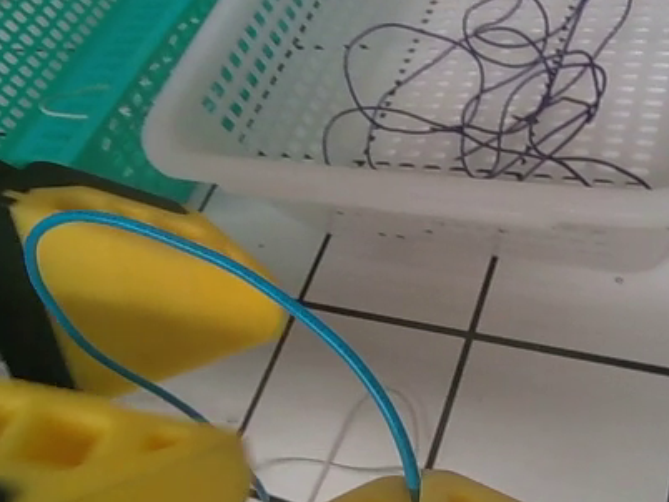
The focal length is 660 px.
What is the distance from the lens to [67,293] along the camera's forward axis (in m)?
0.160

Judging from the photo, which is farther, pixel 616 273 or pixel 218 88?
pixel 218 88

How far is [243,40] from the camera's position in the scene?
0.357 meters

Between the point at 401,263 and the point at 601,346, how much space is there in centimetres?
11.3

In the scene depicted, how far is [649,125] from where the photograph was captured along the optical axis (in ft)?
1.093

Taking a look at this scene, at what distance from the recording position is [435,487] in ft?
0.272

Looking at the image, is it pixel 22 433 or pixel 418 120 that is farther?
pixel 418 120

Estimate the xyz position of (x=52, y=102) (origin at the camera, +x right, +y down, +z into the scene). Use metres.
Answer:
(-0.229, -0.121, 0.564)

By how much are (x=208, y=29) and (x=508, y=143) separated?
0.557ft

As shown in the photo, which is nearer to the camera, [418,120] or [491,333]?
[491,333]

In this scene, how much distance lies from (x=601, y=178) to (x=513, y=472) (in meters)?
0.156

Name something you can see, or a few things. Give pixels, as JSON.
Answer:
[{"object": "thin blue cable", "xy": [228, 268]}, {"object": "pale whitish cable", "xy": [332, 462]}]

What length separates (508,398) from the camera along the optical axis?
0.947 ft

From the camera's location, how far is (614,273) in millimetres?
300

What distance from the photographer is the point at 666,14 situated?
0.371 m

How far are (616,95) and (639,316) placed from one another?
13.6cm

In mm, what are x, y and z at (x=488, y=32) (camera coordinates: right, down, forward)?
(99, -141, 417)

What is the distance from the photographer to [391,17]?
45.2 centimetres
